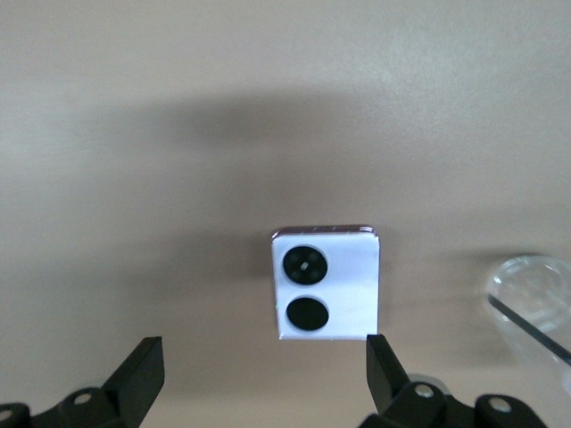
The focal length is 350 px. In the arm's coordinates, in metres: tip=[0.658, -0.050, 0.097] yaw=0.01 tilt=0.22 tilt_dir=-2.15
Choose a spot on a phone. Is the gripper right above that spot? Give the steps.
Phone: at (326, 265)
Going straight down, the gripper lands at: (286, 260)
Gap right in the image ~ 0.029 m
Gap up in the image ~ -0.003 m
Image right, in the arm's axes = (cos(yaw), sin(yaw)) = (cos(0.01), sin(0.01)) = (1.000, 0.010)
Image up, in the arm's axes = (-sin(yaw), cos(yaw)) = (-0.010, 1.000)
Move = gap right * image right + gap up * image up = 0.029 * (1.000, 0.010) + (-0.003) * (-0.010, 1.000) = (0.029, -0.003) m
Goal = tip + move = (0.658, -0.050) + (0.029, -0.003) = (0.687, -0.053) m
Distance to move = sqrt(0.029**2 + (-0.003)**2) = 0.029 m
Lined up (within 0.02 m)? 0.029 >= 0.02, so no
